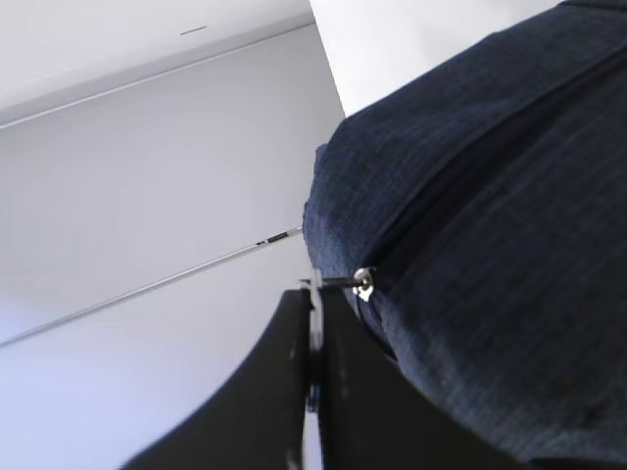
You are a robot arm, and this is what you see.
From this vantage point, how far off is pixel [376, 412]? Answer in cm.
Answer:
approximately 7 cm
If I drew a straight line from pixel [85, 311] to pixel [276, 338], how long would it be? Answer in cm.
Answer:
approximately 117 cm
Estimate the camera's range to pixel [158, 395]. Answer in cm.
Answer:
approximately 114 cm
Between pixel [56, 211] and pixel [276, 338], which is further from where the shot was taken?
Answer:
pixel [56, 211]
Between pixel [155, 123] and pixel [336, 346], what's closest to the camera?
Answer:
pixel [336, 346]
